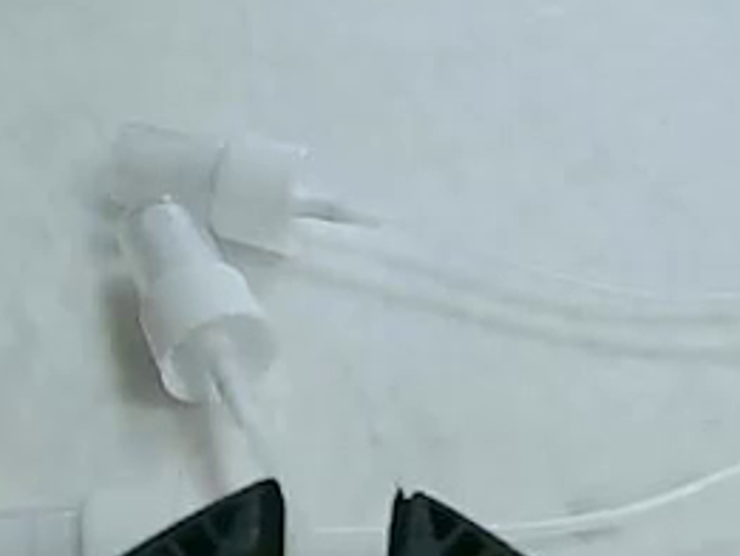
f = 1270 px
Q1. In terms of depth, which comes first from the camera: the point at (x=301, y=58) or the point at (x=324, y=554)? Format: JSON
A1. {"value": "point at (x=324, y=554)"}

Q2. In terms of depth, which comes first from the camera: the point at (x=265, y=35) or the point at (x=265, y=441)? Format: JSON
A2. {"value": "point at (x=265, y=441)"}

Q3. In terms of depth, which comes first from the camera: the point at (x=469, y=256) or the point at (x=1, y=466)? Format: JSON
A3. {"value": "point at (x=1, y=466)"}

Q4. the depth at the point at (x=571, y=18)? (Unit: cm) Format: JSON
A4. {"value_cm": 33.6}

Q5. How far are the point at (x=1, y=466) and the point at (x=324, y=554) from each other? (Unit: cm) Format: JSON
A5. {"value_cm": 6.2}

